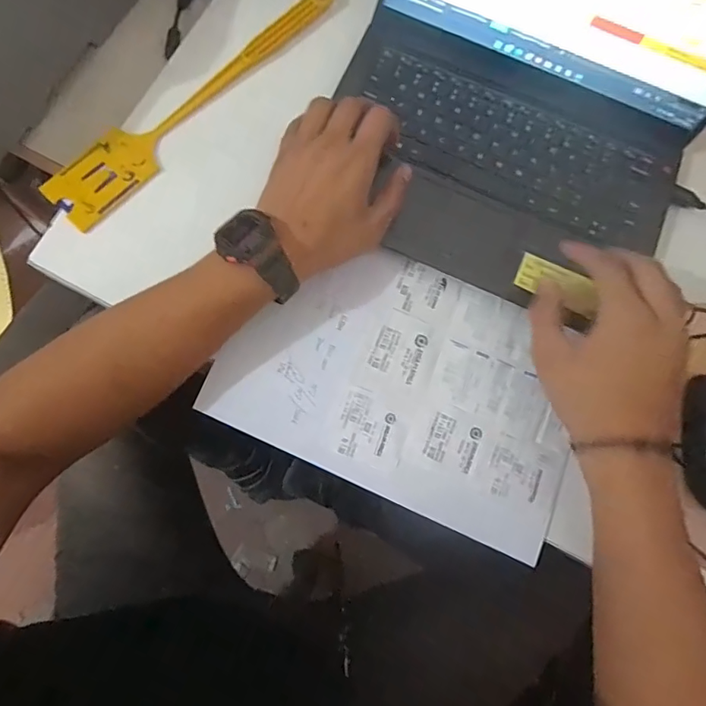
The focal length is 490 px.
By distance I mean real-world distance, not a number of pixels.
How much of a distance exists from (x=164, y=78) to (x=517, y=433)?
452 mm

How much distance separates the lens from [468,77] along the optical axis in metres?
0.472

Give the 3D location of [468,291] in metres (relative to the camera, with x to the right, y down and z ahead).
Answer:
(0.100, -0.056, 0.450)

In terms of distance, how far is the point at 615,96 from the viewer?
47.4 centimetres

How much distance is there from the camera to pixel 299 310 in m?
0.422

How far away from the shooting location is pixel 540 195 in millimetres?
458

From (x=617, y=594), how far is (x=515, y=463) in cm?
10.4

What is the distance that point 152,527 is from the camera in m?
0.591

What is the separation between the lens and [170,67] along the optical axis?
44.1 centimetres

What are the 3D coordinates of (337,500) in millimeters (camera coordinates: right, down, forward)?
(-34, 272, 944)

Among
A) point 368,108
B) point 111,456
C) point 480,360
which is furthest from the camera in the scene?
point 111,456

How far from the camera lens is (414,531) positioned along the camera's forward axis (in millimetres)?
784

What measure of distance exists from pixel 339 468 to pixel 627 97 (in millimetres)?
427

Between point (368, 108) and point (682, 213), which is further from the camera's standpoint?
point (682, 213)

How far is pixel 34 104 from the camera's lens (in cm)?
41.1

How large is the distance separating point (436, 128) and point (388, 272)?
0.145 m

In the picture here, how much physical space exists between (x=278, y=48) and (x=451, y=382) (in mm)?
356

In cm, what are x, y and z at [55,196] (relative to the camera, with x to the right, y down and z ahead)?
(-26.6, -13.9, 40.5)

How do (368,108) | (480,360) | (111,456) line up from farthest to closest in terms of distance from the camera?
(111,456) > (480,360) > (368,108)

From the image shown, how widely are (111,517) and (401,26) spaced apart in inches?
24.01

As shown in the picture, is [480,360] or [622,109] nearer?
[480,360]

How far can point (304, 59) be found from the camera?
46.9 cm
